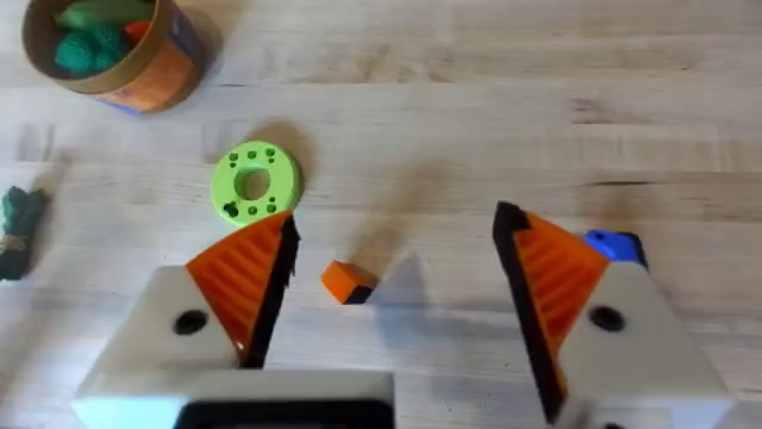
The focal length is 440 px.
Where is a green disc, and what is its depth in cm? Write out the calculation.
Pixel: (255, 156)
Edge pixels: (211, 196), (295, 165)
Size in the image = sqrt((295 - 211)^2 + (196 - 165)^2) = 90 px
Actual size ≈ 9.1 cm
Depth = focal length * actual size / size in the image = 440 * 9.1 / 90 = 44.5 cm
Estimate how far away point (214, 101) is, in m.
0.494
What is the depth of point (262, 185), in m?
0.450
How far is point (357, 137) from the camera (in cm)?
45.7
